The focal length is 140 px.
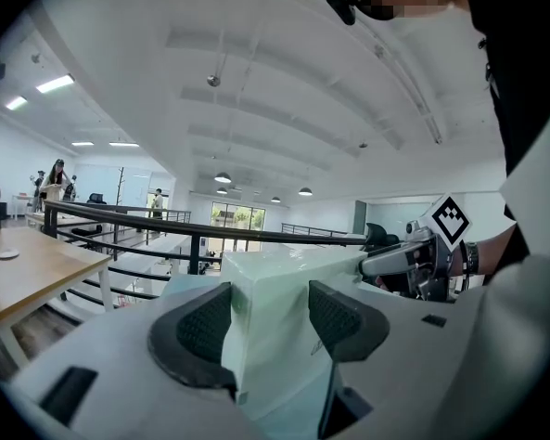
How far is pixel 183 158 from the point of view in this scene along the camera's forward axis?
13.385 ft

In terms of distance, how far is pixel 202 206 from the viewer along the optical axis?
20.295 feet

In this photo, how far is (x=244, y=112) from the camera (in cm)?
297.9

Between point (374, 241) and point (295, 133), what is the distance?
12.662 ft

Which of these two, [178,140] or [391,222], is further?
[391,222]

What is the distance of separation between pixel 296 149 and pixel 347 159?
6.598 feet

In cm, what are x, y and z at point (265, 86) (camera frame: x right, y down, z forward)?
(-17.2, -276.1, 220.7)

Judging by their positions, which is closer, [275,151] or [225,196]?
[275,151]

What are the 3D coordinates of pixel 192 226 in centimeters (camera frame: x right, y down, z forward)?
(-55.4, 5.0, 85.5)

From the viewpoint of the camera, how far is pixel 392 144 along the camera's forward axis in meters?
2.942

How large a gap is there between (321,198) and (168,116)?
6.199 meters

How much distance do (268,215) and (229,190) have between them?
2.277 m

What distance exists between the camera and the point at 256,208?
273.36 inches

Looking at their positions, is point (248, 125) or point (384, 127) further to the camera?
point (248, 125)

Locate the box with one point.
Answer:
(273,297)

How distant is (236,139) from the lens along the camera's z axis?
161.50 inches

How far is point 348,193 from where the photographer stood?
4988mm

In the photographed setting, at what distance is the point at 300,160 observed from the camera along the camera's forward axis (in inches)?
198.58
